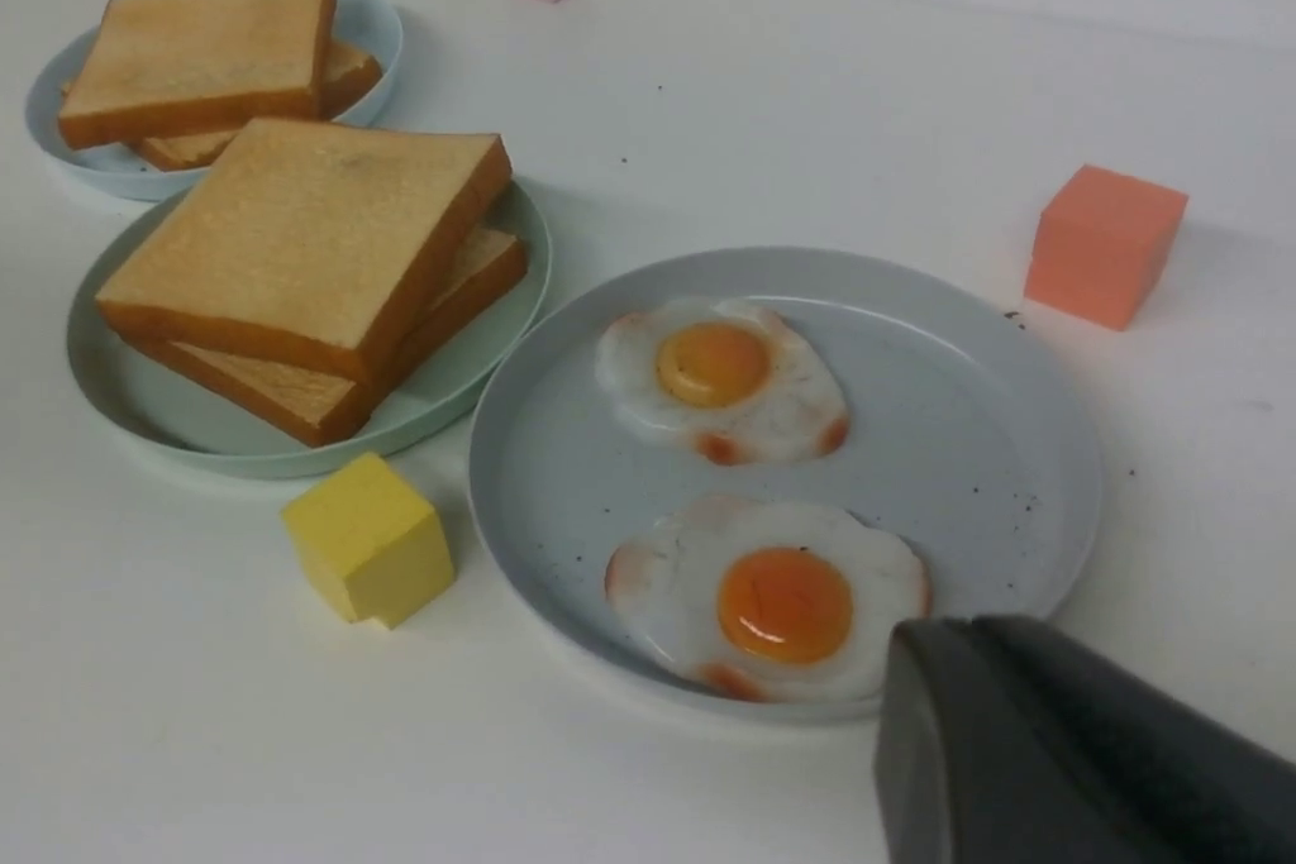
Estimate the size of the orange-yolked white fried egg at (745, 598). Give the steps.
Actual size ≈ 8.9 cm
Endpoints: (604, 583), (919, 617)
Size in pixels = √((919 - 604)² + (617 - 583)²) = 317 px
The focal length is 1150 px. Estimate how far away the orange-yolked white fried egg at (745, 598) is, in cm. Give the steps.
Distance = focal length · actual size / size in pixels = 1150 · 8.9 / 317 = 32.3 cm
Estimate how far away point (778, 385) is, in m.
0.387
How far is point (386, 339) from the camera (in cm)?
39.1
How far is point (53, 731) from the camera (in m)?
0.341
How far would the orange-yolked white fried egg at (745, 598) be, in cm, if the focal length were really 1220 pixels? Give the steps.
Distance = focal length · actual size / size in pixels = 1220 · 8.9 / 317 = 34.3 cm
